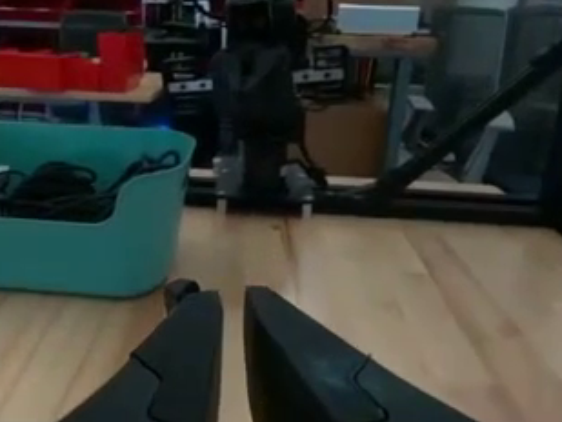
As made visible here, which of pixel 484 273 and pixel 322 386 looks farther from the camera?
pixel 484 273

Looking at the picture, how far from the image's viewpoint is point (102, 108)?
2.126m

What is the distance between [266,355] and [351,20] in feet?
7.228

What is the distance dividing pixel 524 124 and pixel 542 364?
5.728ft

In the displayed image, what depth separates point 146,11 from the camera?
3.377m

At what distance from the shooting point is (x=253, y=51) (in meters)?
0.590

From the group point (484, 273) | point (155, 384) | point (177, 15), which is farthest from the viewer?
point (177, 15)

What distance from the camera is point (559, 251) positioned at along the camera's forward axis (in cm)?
72.6

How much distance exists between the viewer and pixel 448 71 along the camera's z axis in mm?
2789

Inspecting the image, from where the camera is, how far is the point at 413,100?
264.7 centimetres

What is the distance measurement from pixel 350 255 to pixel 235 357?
0.813 ft

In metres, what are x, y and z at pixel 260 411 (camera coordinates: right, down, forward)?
(-0.003, 0.032, 0.094)

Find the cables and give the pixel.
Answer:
[48, 182]

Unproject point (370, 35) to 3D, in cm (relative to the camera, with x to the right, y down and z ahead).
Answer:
(30.3, -62.1, 216.2)

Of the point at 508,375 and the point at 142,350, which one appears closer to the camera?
the point at 142,350

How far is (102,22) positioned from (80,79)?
1.232 meters

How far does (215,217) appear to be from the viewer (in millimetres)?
726

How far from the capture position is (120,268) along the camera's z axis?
0.487 metres
